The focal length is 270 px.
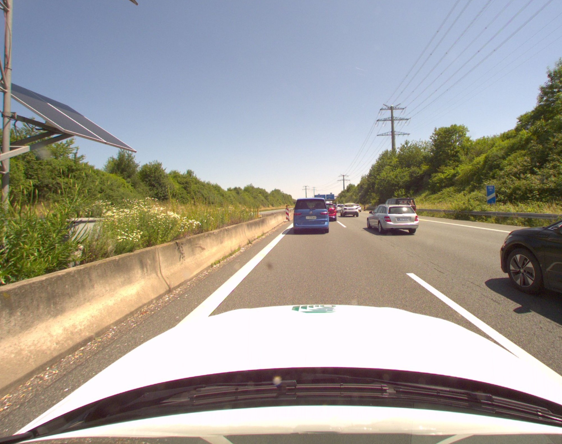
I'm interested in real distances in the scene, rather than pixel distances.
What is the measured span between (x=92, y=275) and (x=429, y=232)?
13.4 meters

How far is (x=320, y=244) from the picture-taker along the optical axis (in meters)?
10.3

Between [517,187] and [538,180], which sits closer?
[538,180]

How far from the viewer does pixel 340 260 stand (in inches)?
285

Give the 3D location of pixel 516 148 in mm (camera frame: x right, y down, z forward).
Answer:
(23430, -7196, 24040)

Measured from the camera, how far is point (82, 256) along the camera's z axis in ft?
12.3

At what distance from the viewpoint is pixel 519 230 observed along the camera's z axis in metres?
4.23

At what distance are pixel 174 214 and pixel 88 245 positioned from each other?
7.88 ft

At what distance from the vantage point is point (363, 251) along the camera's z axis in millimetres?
8332

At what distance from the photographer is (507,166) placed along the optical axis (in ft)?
72.4

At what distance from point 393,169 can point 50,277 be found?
60572 millimetres

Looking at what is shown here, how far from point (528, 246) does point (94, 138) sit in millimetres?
6954

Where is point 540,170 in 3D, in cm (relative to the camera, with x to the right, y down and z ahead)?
(1896, -367, 1758)

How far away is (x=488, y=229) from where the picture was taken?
13.1 meters

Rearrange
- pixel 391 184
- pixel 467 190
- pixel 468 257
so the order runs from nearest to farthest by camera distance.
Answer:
pixel 468 257
pixel 467 190
pixel 391 184

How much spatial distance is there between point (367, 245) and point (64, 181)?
27.5ft

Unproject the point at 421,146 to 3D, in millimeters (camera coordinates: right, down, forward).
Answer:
(29379, -15586, 52682)

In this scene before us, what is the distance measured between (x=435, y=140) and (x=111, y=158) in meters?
52.5

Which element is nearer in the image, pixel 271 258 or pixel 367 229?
pixel 271 258

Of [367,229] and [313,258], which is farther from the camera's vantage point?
[367,229]

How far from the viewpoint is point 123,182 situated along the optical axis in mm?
41840

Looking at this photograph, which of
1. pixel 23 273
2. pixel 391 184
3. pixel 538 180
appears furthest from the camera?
pixel 391 184

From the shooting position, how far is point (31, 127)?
402 cm
